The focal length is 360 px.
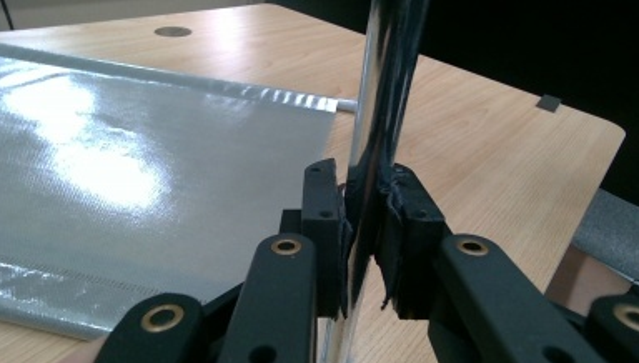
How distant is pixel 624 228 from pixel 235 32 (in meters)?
1.466

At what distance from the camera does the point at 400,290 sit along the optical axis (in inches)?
3.27

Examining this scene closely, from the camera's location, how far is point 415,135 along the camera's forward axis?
0.330 meters

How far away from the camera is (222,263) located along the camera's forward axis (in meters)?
0.195

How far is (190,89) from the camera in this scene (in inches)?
14.21

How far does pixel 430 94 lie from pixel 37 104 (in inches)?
15.10

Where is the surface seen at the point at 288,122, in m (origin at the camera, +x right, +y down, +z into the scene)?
(-0.028, -0.053, 0.325)

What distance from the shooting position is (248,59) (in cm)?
44.0

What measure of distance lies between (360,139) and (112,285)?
0.158m

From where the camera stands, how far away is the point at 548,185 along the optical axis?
0.937 feet

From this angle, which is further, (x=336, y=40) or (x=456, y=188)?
(x=336, y=40)

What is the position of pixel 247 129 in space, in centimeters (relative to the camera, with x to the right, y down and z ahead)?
(-6.2, -4.5, 30.9)

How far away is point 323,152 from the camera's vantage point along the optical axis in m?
0.293

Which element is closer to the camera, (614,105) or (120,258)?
(120,258)

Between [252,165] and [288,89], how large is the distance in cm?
14.5

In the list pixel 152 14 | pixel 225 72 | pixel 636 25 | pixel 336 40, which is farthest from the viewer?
pixel 152 14

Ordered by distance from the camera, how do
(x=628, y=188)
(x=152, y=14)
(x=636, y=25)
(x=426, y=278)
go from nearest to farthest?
(x=426, y=278) < (x=636, y=25) < (x=628, y=188) < (x=152, y=14)

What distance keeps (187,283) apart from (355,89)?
0.947 ft

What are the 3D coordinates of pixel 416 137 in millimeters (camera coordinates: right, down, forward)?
(88, -40, 326)

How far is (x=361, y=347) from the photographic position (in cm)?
16.4

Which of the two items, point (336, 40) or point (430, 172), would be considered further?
point (336, 40)

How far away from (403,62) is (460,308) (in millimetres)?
49

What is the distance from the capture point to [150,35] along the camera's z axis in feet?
1.558
